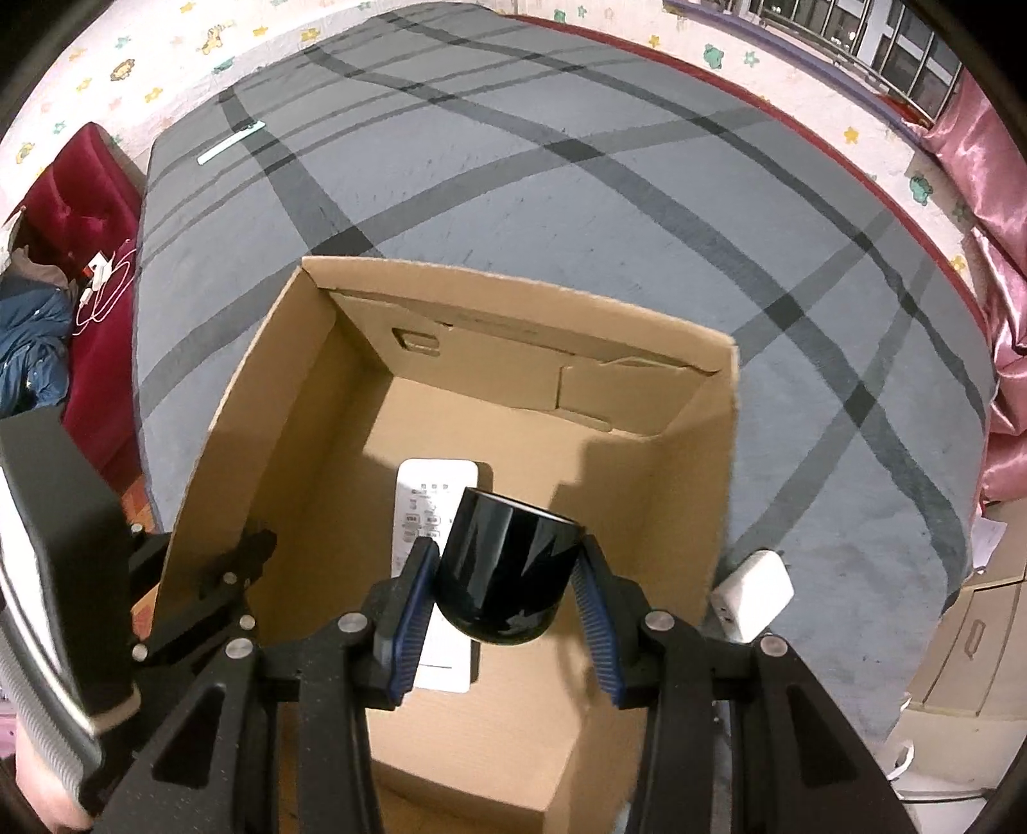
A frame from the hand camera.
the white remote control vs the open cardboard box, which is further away white remote control
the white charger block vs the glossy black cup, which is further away white charger block
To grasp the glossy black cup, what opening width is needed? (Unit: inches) 1.5
